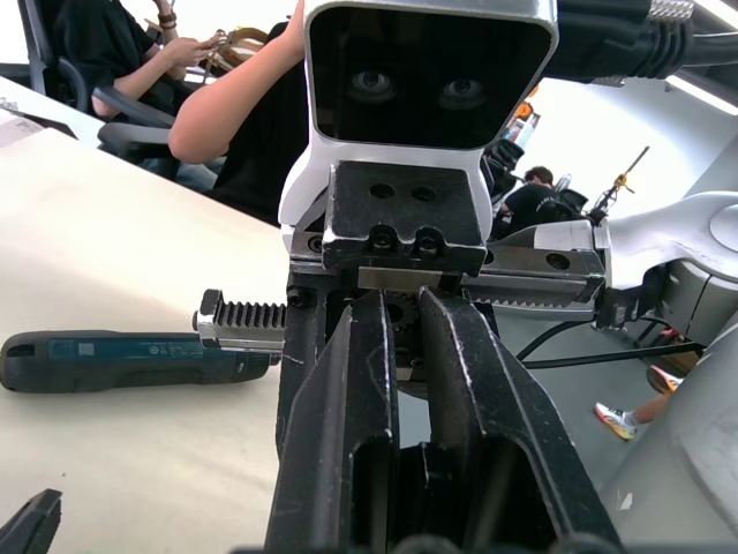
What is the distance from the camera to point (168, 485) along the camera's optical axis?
0.264 metres

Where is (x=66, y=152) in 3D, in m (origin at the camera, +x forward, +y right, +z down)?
(0.547, -0.360, -0.142)

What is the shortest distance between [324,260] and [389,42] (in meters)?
0.046

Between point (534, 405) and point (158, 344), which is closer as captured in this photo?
point (534, 405)

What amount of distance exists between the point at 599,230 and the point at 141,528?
31.0 centimetres

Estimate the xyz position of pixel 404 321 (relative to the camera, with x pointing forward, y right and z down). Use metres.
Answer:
(0.119, 0.010, 0.013)

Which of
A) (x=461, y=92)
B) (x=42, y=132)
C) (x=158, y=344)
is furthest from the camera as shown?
(x=42, y=132)

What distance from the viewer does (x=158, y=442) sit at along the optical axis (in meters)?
0.284

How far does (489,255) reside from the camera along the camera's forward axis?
0.418 feet

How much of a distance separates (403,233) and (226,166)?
33.85 inches

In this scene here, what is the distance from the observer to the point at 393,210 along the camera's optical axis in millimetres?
108

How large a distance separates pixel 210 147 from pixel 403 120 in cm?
74.7

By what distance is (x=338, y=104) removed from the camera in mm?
102

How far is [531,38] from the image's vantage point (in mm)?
84

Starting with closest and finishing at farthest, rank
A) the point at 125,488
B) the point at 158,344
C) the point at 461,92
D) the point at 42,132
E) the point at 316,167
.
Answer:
the point at 461,92 → the point at 316,167 → the point at 125,488 → the point at 158,344 → the point at 42,132

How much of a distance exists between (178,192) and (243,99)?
22.1 cm

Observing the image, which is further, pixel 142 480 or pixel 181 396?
pixel 181 396

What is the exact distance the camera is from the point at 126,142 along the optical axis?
2.689 ft

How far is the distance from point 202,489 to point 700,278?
0.315 m

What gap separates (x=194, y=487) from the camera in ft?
0.887

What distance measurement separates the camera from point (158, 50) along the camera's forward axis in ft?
4.489

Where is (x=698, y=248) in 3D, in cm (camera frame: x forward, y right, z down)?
(26.0, 19.1, -1.3)

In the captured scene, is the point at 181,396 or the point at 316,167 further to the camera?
the point at 181,396
